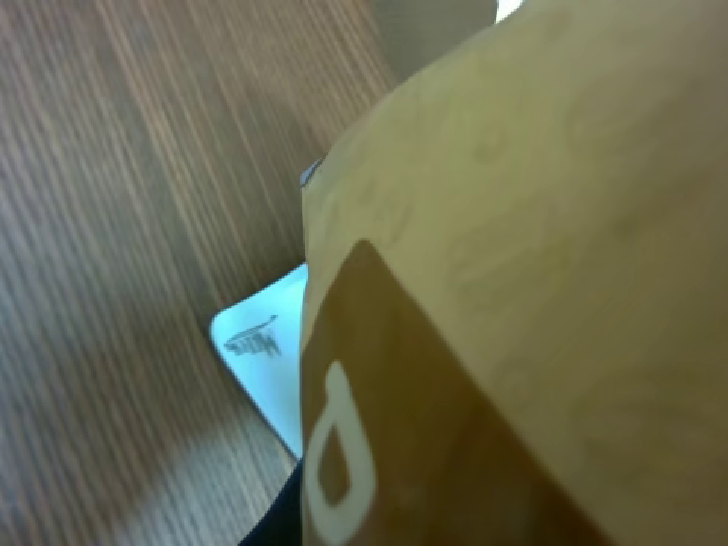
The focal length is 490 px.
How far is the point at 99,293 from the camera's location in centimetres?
19.4

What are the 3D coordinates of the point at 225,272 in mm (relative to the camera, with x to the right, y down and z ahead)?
(-61, 0, 223)

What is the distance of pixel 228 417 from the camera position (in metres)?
0.21

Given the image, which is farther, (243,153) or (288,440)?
(243,153)

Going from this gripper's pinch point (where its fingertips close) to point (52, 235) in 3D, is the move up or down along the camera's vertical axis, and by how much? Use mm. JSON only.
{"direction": "up", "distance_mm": 48}

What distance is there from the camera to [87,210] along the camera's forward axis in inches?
7.80

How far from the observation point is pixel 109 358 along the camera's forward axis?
19.2 cm

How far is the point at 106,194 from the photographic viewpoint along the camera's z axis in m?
0.20

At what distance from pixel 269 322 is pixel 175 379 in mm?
54

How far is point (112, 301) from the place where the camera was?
0.20 metres

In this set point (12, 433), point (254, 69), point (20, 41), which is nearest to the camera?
point (12, 433)

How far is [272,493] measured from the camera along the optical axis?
0.21 m

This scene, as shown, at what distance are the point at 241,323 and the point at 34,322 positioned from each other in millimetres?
72

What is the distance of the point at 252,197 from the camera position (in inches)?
9.32

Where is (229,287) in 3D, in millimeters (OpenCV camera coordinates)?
(-59, 6, 222)

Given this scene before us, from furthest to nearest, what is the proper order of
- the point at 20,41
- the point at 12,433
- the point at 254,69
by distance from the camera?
the point at 254,69 → the point at 20,41 → the point at 12,433

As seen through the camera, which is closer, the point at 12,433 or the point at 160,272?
the point at 12,433

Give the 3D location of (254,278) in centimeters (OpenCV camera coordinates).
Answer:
(-5.0, 0.2, 22.9)

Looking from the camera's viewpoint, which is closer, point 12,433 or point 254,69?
point 12,433

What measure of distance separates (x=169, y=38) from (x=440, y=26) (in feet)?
0.51

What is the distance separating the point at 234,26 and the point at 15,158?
0.397ft

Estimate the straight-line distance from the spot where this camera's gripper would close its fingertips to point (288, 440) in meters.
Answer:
0.13

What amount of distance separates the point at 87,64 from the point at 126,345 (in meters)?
0.12

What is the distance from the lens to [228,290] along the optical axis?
0.22 meters

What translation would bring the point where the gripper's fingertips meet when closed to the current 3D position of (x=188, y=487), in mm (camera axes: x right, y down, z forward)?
(-74, 50, 102)

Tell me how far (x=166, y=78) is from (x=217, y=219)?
2.69 inches
